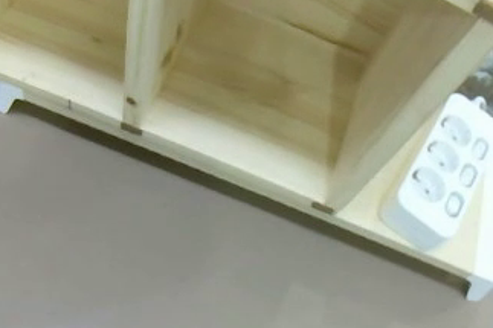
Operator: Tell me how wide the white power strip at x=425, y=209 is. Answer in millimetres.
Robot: Just about 68 millimetres.
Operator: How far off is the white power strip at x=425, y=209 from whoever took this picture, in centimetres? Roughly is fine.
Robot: That's 50 centimetres.
